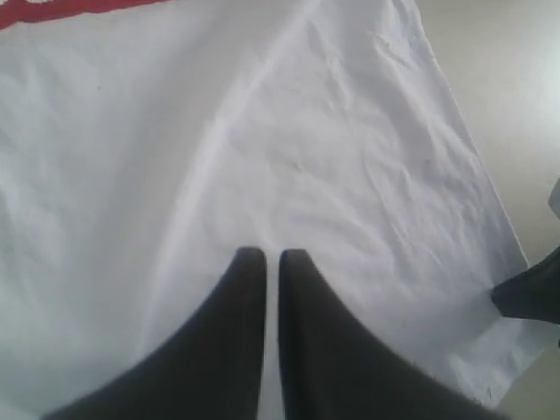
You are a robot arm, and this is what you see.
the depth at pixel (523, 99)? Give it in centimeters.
50.4 cm.

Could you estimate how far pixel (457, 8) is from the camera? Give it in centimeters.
47.8 cm.

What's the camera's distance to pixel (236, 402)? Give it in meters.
0.061 m.

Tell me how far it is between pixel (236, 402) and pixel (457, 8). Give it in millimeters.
490 mm.

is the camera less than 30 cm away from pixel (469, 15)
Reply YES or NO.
NO.

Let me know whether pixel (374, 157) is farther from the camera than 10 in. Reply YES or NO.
YES.

